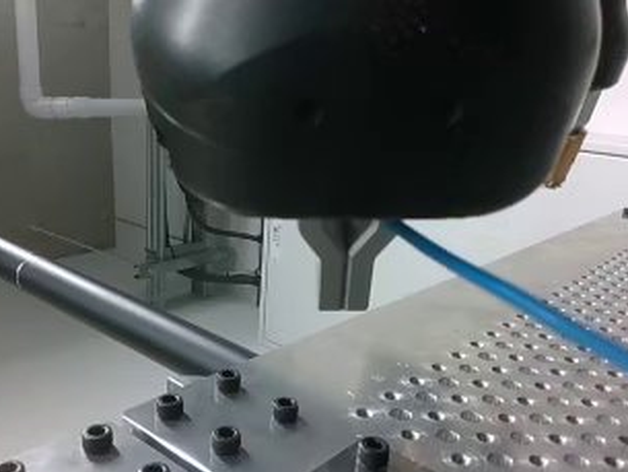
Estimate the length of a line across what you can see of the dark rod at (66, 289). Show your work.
True size ≈ 2.7 cm
Endpoints: (58, 308), (74, 272)
Apparent size = √((74 − 58)² + (308 − 272)²) = 39 px
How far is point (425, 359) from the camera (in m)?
0.293
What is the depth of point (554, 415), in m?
0.252
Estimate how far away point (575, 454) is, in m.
0.226
